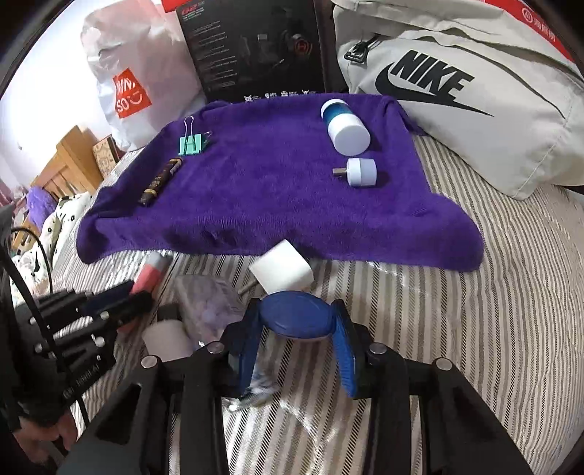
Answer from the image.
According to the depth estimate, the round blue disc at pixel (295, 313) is 10.3 cm from the camera.
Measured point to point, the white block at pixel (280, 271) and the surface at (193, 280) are 5.1 cm apart.
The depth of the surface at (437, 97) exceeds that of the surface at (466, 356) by 5.7 cm.
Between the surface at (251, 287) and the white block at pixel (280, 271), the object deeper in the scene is the surface at (251, 287).
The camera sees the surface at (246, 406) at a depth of 10.4 cm.
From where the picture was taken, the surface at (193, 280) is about 12.0 cm away.
